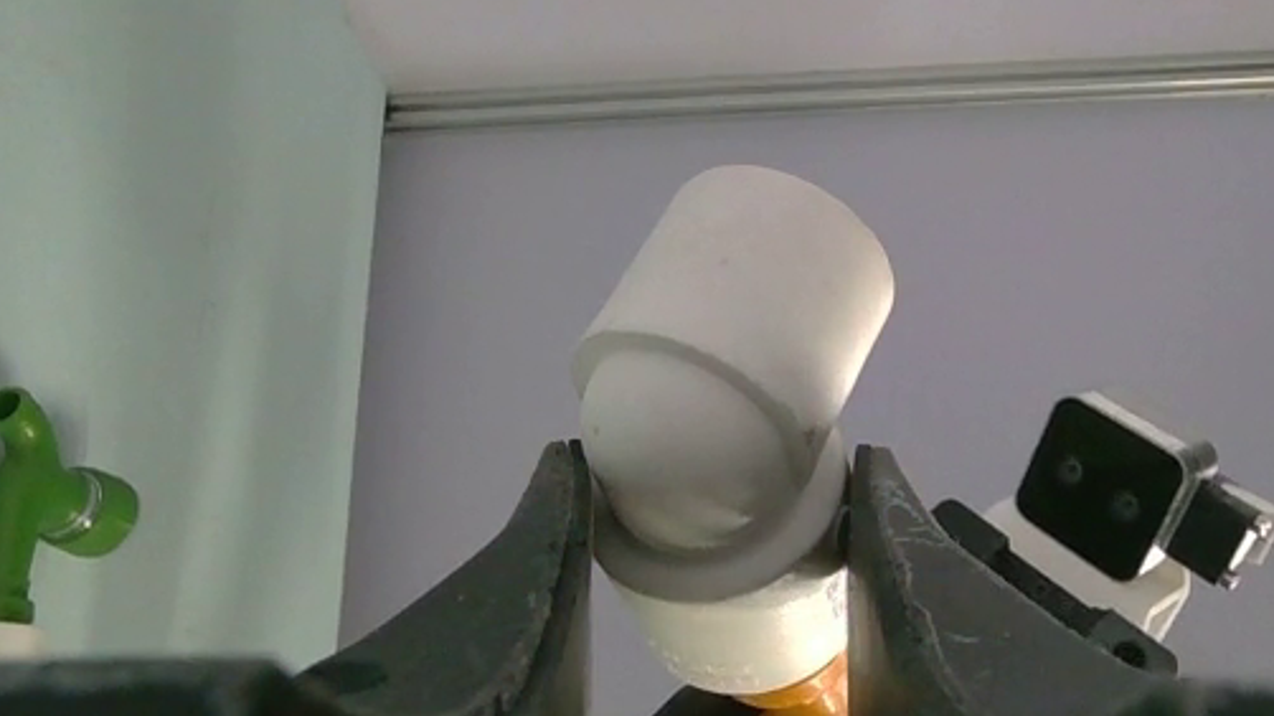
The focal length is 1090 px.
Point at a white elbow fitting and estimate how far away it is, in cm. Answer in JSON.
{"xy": [719, 354], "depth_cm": 12.2}
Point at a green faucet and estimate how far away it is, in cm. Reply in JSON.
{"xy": [54, 503], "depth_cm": 46.1}
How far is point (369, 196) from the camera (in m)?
0.933
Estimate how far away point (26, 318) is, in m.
0.491
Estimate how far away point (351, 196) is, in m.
0.889
